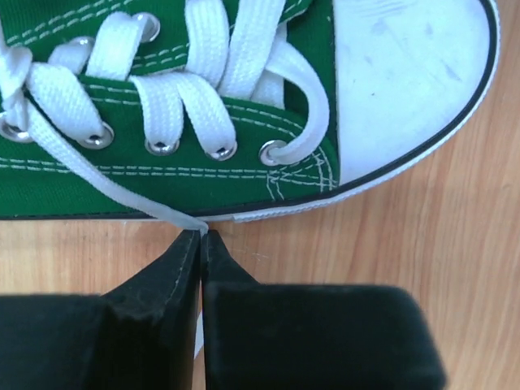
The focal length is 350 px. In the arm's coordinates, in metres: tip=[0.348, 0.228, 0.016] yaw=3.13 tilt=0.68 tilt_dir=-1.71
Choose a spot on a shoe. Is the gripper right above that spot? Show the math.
Shoe: pixel (188, 113)
Going straight down, the gripper lands at: (200, 232)
Gap right in the picture ≈ -0.004 m
Gap up in the picture ≈ 0.050 m
Picture right, in the arm's axes = (cos(yaw), sin(yaw)) = (cos(3.13), sin(3.13)) = (-1.000, 0.012)
Picture up, in the arm's axes = (-sin(yaw), cos(yaw)) = (-0.012, -1.000)
Move = gap right × picture right + gap up × picture up = -0.004 × (-1.000, 0.012) + 0.050 × (-0.012, -1.000) = (0.003, -0.050) m
Goal = tip + move = (0.348, 0.228) + (0.003, -0.050) = (0.351, 0.178) m
Distance to move = √(0.003² + (-0.050)²) = 0.050 m
Lined up (within 0.02 m)? 0.050 ≥ 0.02, so no
